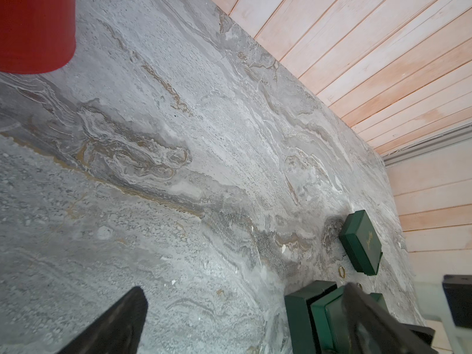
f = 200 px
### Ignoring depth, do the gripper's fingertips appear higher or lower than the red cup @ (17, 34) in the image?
lower

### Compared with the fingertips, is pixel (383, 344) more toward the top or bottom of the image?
bottom

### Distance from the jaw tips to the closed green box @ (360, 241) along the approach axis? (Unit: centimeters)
21

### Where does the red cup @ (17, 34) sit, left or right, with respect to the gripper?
left

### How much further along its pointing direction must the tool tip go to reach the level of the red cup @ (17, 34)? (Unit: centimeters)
10

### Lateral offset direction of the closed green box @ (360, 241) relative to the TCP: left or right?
right

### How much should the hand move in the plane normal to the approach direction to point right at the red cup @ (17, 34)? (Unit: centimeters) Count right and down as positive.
-15, -11

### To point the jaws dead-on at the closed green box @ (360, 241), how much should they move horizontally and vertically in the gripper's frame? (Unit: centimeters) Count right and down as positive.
21, 16

